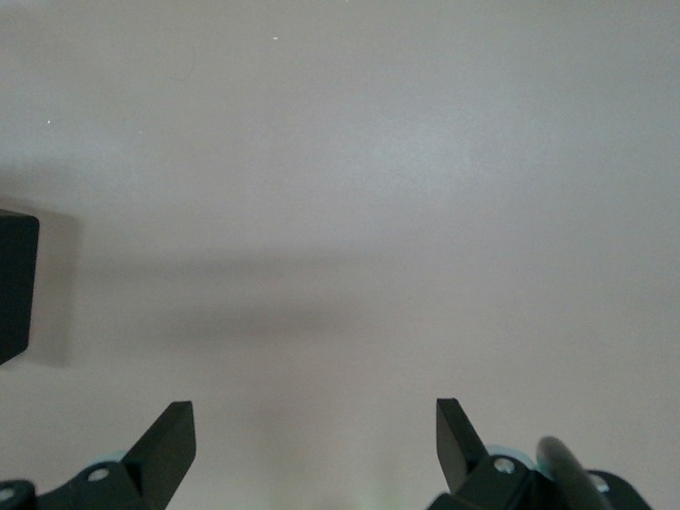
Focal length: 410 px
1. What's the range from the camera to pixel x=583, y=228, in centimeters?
Approximately 60.0 cm.
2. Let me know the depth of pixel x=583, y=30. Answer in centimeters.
Approximately 55.7 cm.
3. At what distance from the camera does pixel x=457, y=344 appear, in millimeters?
Approximately 636 mm.
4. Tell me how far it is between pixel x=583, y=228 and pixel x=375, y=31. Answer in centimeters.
Approximately 41.4 cm.
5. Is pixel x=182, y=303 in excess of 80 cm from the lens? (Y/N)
N.
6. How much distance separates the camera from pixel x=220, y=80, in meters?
Approximately 0.590 m.
